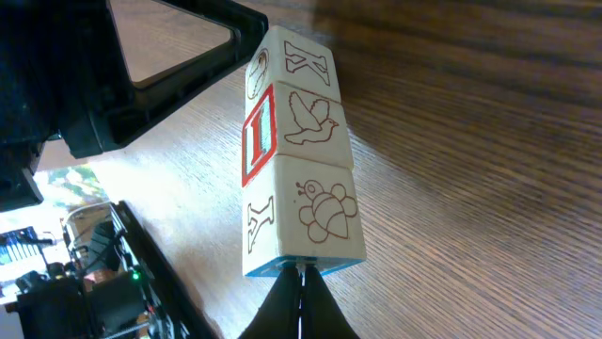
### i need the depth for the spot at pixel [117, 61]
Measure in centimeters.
10.0 cm, roughly.

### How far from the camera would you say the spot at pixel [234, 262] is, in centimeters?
Estimated at 25.8 cm.

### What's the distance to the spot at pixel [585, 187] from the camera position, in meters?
Somewhere near 0.082 m.

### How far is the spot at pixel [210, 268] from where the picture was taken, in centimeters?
Looks like 30.4 cm.

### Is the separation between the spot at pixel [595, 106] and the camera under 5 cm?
nope

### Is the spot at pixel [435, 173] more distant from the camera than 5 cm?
yep

